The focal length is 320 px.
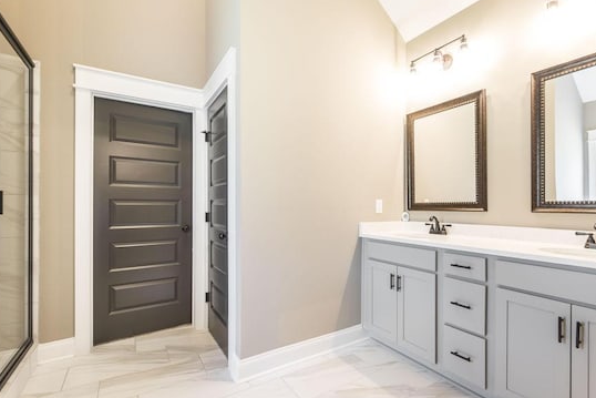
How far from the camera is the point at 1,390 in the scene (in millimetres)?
1804

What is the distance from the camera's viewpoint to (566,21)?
5.99ft

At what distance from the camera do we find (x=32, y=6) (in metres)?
2.45

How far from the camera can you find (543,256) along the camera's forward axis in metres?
1.43

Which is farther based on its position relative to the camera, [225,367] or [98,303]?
[98,303]

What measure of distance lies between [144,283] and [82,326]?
0.50 metres

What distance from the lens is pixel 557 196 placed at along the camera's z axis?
185 centimetres

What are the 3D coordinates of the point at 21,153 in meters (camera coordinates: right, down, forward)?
(-1.83, -0.30, 2.26)

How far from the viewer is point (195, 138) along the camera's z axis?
303cm

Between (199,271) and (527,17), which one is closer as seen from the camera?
(527,17)

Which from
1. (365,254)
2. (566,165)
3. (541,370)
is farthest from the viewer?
(365,254)

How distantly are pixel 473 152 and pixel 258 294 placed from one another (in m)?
1.89

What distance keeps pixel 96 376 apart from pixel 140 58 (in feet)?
8.01

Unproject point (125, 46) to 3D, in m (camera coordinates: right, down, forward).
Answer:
(-1.41, -1.26, 2.75)

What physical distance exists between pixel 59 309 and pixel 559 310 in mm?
3191

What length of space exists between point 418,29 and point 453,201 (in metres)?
1.54

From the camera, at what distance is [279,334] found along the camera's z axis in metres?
2.21

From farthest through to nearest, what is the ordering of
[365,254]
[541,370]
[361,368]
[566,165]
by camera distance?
[365,254] → [361,368] → [566,165] → [541,370]

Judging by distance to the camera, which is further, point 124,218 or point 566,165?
point 124,218

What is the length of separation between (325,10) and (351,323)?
8.06ft

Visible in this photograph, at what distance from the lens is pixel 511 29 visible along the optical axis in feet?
6.89

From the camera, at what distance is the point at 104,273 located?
8.84ft

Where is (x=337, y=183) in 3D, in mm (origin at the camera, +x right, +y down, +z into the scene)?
(317, -120, 2469)
